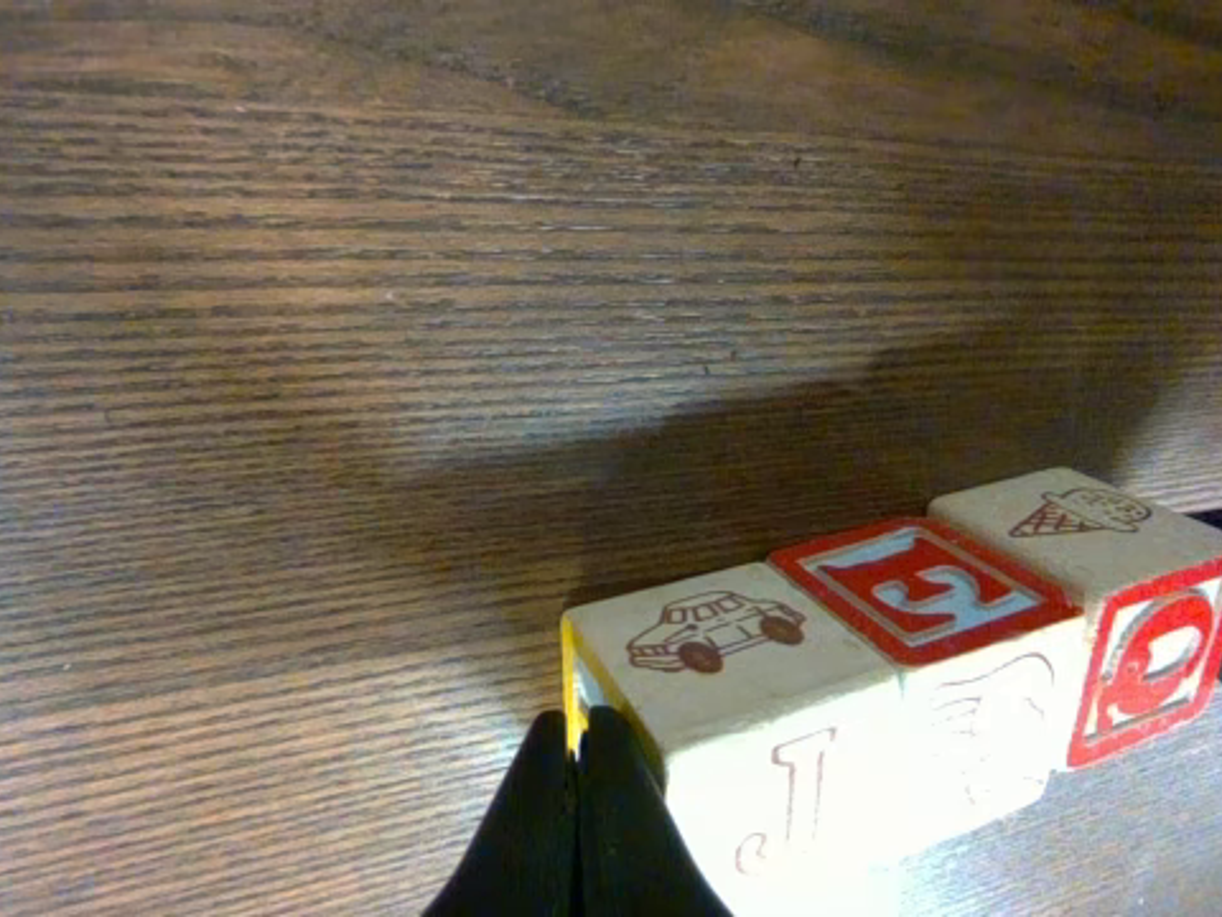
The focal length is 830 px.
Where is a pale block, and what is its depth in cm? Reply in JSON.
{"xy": [1151, 571], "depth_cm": 10.4}
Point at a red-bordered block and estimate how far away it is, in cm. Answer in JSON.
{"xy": [925, 589], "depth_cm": 10.6}
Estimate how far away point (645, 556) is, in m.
0.111
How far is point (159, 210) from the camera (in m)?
0.076
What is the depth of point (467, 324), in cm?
9.1
